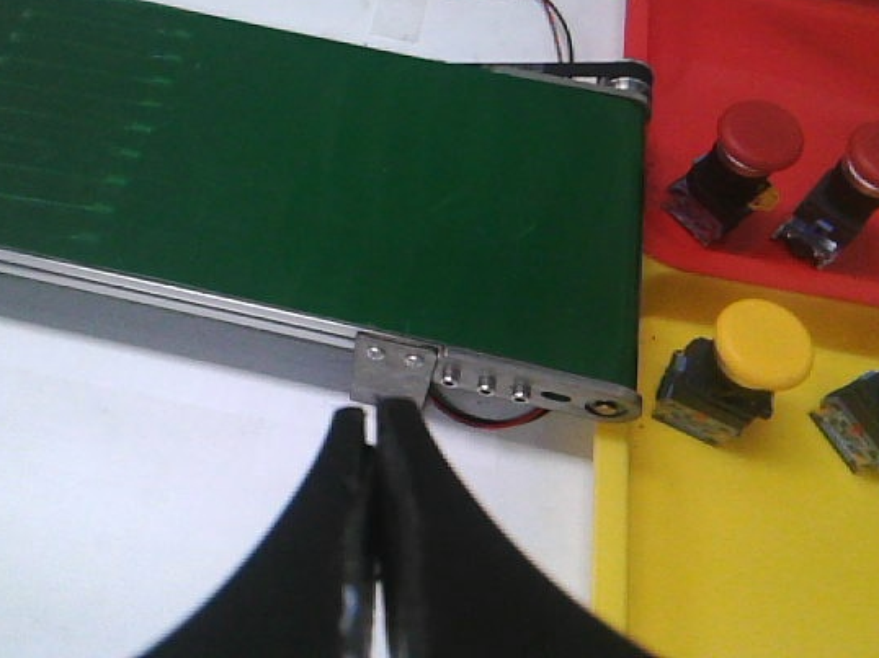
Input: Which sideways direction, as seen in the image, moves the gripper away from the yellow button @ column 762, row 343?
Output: left
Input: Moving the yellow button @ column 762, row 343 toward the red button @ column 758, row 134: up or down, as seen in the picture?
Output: up
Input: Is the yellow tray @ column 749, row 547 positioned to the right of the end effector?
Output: Yes.
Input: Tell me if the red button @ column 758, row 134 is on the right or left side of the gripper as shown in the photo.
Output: right
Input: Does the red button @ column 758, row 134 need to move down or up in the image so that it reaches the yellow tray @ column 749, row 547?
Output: down
